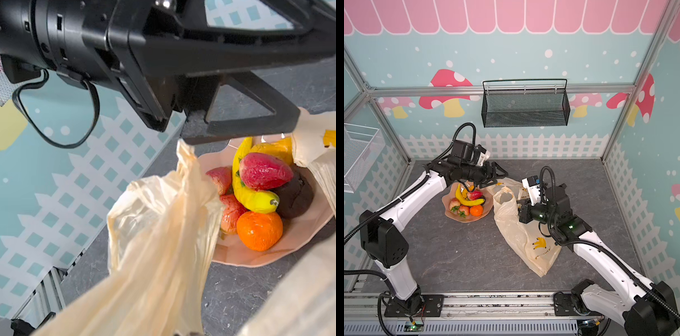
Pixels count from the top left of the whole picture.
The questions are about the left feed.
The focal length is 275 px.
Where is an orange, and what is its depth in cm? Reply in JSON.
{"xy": [259, 231], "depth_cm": 35.1}
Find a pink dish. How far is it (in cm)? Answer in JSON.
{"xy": [245, 257], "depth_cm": 35.8}
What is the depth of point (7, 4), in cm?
15.1
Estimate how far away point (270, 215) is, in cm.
35.2
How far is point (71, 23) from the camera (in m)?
0.140
